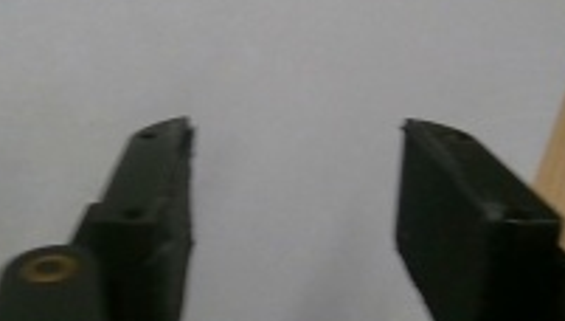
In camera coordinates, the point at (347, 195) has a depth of 17.0 centimetres.
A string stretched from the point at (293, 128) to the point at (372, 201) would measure 3.0 centimetres.
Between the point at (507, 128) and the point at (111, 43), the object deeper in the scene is the point at (507, 128).
